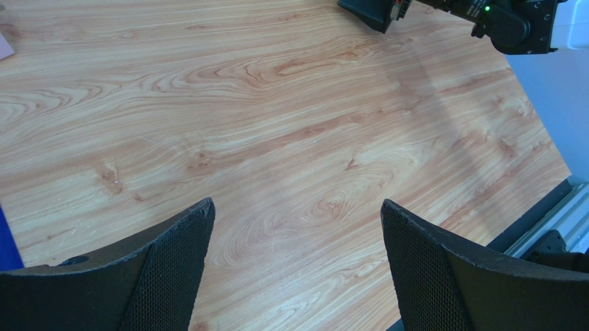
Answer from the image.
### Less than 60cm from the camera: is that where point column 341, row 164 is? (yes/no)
Yes.

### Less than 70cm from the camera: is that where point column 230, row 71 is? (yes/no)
Yes.

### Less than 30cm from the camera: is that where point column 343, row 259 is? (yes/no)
No.

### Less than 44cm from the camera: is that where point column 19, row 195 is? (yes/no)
Yes.

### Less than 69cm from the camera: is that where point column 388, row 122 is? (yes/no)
Yes.

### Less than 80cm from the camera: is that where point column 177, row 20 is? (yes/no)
Yes.

